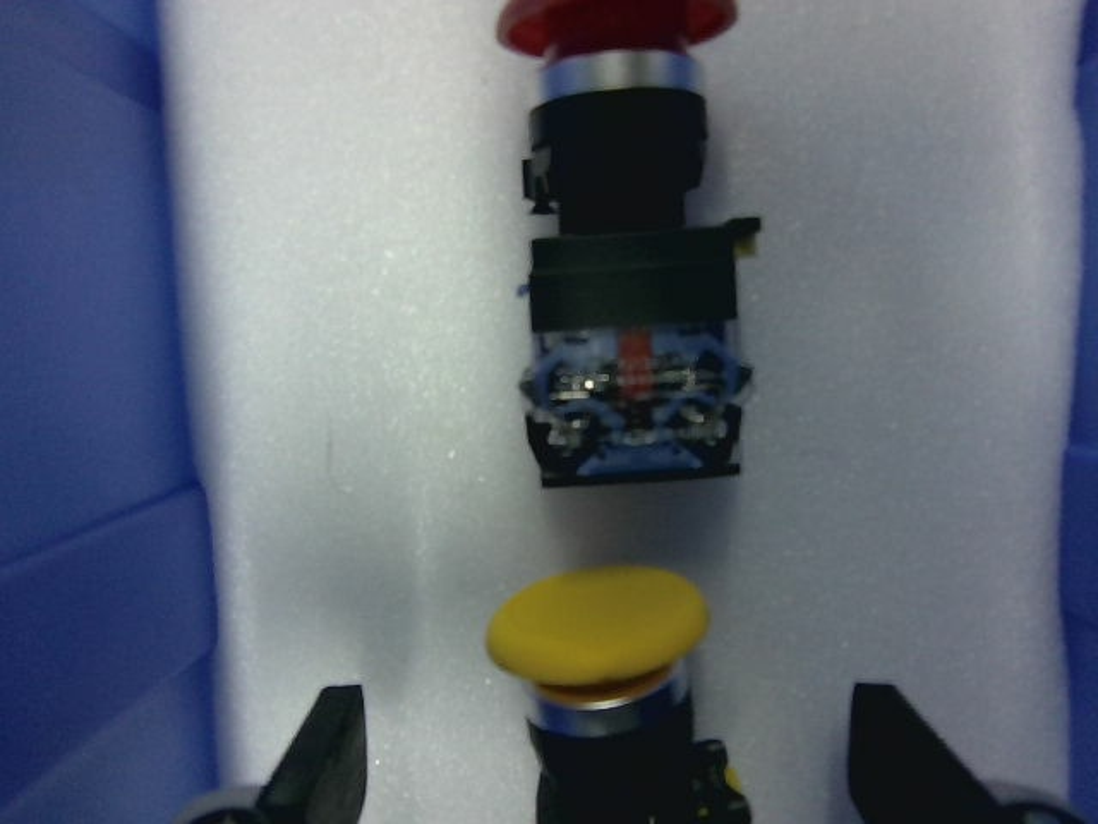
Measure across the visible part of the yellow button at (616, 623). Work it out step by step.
Real span ≈ 3.8 cm
Edges: (488, 640), (708, 611)
Apparent span = sqrt((708 - 488)^2 + (640 - 611)^2) = 222 px
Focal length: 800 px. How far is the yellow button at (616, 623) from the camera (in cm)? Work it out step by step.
Distance = focal length * real span / apparent span = 800 * 3.8 / 222 = 13.7 cm
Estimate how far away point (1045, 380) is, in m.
0.152
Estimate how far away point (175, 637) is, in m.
0.145
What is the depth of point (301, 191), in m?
0.152
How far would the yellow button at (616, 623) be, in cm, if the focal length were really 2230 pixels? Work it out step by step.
Distance = focal length * real span / apparent span = 2230 * 3.8 / 222 = 38.2 cm
